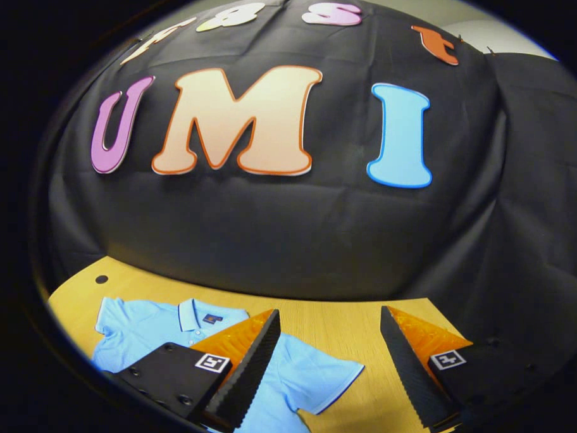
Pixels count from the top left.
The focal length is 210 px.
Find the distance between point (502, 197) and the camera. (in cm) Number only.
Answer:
38
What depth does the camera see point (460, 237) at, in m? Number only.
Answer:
0.43
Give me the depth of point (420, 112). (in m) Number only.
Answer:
0.35
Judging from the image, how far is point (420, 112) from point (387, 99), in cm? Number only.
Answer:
9
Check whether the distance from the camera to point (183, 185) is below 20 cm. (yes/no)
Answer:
no
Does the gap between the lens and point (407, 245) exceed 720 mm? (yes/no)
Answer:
no
